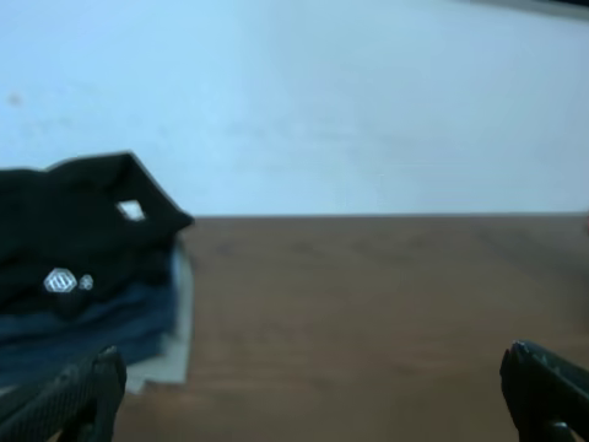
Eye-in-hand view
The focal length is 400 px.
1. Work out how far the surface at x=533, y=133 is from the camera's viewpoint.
Approximately 70.0 cm
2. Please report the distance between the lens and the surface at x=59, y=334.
Approximately 32.8 cm
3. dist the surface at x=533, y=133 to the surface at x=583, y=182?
Approximately 19.1 cm
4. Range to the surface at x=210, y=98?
Approximately 56.4 cm
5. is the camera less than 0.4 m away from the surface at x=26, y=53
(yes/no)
No
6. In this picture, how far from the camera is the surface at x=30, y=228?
Approximately 34.0 cm
